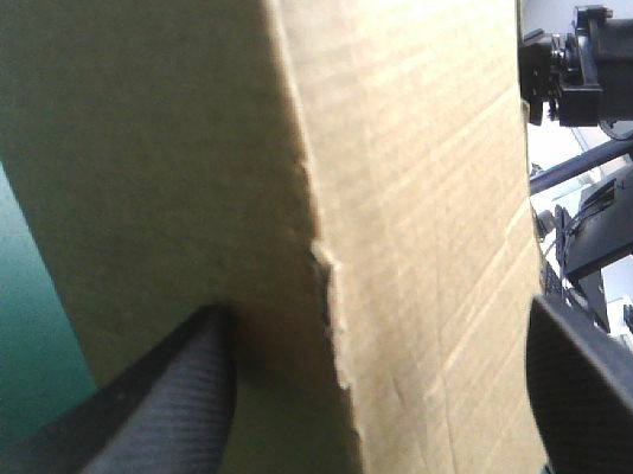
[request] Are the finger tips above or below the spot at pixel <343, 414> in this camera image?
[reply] The finger tips appear above the spot at pixel <343, 414> in the camera image.
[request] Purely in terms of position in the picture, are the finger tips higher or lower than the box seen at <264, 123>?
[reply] In the picture, the finger tips appear lower than the box seen at <264, 123>.
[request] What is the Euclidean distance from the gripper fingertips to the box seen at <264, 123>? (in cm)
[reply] The straight-line distance between the gripper tips and the box seen at <264, 123> is 5.2 cm.
